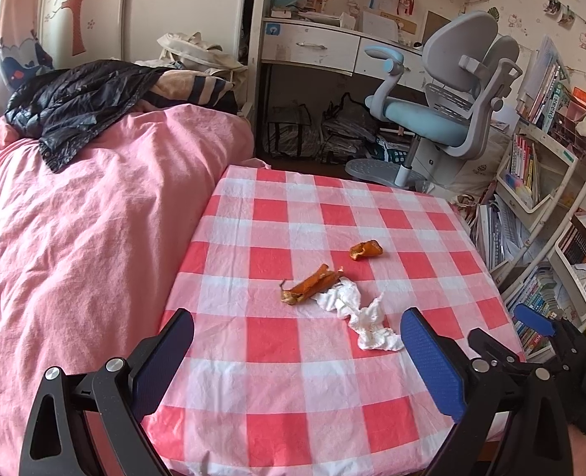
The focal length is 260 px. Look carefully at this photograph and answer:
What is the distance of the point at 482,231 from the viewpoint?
2.746 ft

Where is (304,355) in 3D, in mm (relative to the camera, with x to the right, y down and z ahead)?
(12, 121, 246)

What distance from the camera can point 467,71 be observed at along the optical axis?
501 mm

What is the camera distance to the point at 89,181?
0.32 m

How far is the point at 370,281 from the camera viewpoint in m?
0.33

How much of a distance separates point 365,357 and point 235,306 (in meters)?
0.15

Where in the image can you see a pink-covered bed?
(67, 238)

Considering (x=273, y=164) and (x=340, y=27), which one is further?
(x=273, y=164)

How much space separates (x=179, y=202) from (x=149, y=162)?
0.370 ft

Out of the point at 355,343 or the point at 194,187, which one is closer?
the point at 355,343

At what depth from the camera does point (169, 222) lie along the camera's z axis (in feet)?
1.05

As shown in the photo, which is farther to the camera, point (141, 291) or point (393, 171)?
point (393, 171)

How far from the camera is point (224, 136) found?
52.8 centimetres

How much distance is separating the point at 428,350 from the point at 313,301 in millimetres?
219

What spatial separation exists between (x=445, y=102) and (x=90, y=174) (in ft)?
3.04

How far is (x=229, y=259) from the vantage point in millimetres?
325

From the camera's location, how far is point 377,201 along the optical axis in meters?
0.47

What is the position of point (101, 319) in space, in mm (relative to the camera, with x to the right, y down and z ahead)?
(-191, 81, 195)
